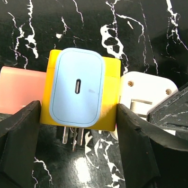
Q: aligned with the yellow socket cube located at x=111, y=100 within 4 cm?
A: Yes.
